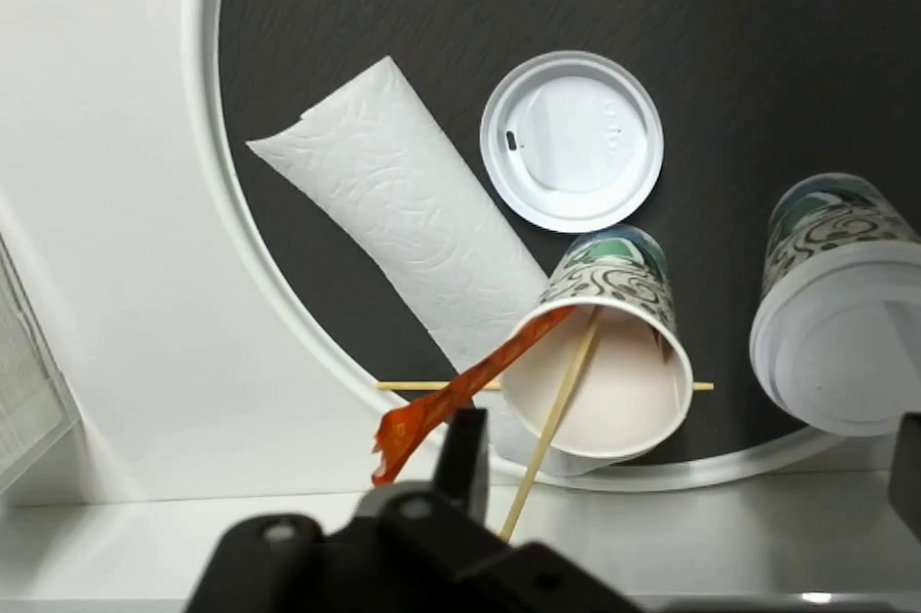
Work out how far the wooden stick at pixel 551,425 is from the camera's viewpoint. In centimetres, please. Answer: 35.9 centimetres
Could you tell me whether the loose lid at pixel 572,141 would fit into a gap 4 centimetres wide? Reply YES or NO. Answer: NO
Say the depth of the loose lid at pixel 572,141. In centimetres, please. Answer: 38.8 centimetres
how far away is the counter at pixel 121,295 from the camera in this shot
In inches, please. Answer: 19.9 inches
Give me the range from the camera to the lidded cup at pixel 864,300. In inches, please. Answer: 11.0 inches
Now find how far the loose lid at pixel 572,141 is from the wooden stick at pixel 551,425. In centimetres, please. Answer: 14.7 centimetres
